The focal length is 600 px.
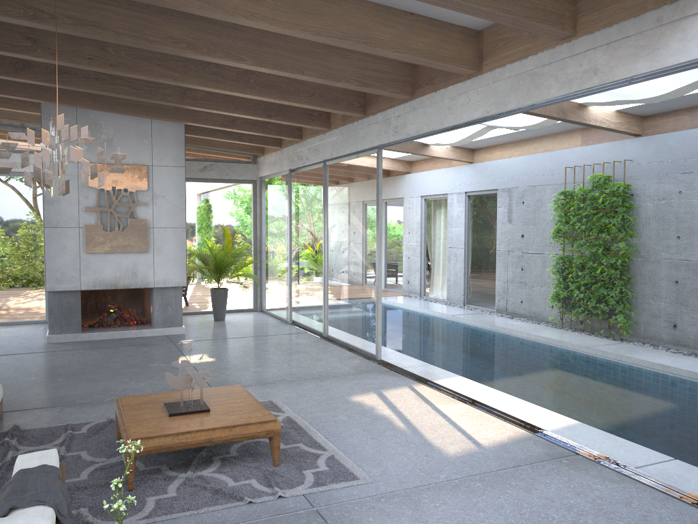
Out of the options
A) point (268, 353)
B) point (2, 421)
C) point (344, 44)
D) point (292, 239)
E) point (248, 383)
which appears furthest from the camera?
point (292, 239)

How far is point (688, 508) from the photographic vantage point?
3.72 m

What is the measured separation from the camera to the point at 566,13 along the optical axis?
440cm

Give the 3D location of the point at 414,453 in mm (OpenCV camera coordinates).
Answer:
(498, 1461, 4620)

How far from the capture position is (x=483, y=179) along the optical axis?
12436 millimetres

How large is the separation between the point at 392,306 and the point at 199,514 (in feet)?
33.7

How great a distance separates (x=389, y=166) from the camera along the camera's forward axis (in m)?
15.0

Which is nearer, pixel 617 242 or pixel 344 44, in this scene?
pixel 344 44

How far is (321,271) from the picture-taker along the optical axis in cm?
961

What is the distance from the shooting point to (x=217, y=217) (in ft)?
39.5

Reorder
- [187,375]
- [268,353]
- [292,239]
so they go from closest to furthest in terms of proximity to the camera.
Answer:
1. [187,375]
2. [268,353]
3. [292,239]

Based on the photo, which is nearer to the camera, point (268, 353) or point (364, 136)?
point (364, 136)

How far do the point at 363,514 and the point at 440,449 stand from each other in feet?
4.07

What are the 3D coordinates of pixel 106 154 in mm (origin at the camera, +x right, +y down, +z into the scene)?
(-3674, -1628, 9166)

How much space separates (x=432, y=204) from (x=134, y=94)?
8250 millimetres

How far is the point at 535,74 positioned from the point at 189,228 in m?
8.40

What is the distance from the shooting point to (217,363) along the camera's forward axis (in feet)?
25.2

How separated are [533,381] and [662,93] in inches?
150

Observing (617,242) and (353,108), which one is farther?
(617,242)

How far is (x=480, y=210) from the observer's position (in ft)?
41.5

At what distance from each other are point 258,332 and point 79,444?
5201 millimetres

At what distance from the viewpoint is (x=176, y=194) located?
961cm

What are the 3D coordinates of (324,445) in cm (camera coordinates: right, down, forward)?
(-20, 144, 475)
